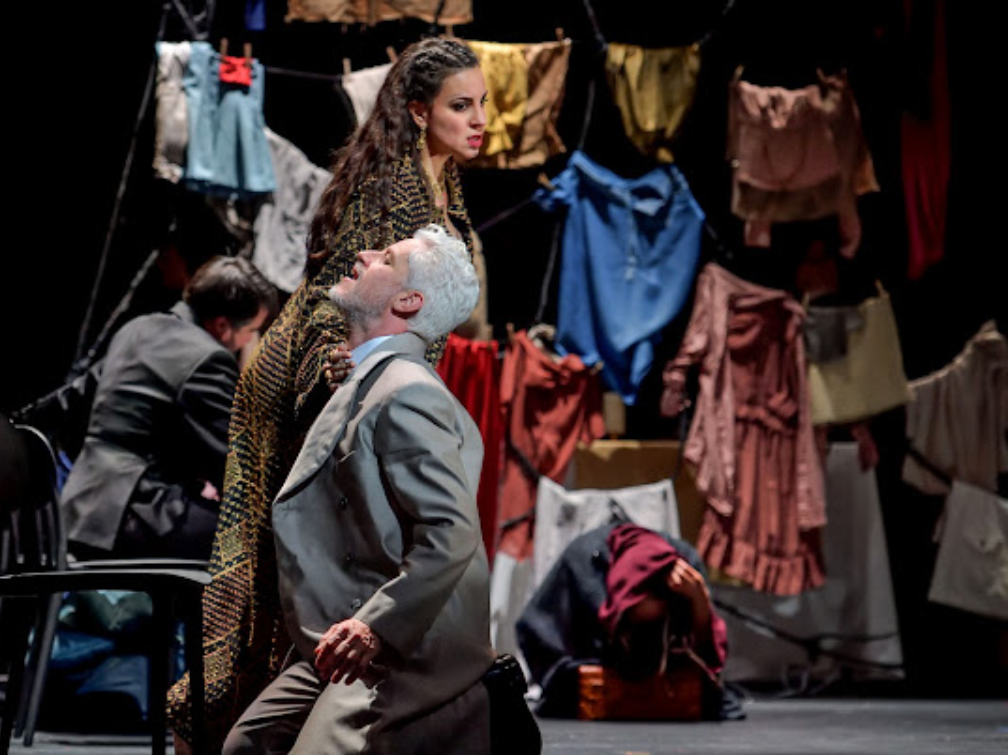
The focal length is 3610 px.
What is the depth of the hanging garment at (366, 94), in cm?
1334.4
